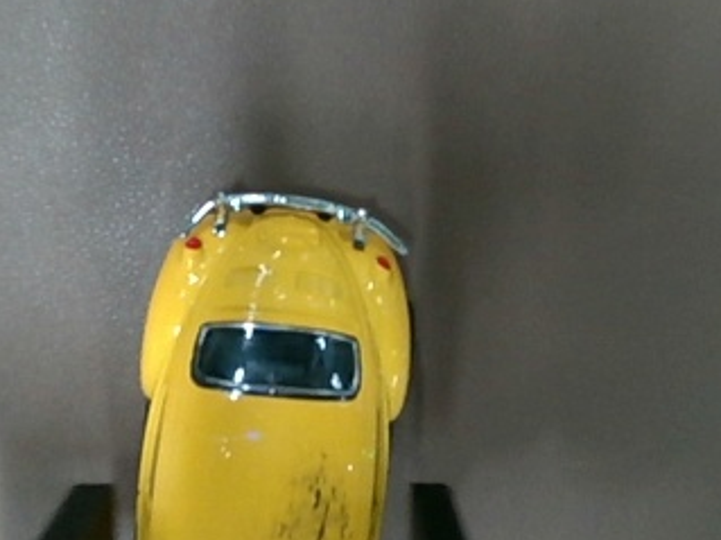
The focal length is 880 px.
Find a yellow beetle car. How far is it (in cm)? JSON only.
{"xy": [279, 333], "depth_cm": 13.2}
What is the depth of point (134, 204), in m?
0.16
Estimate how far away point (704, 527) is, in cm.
16.6
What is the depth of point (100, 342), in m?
0.16
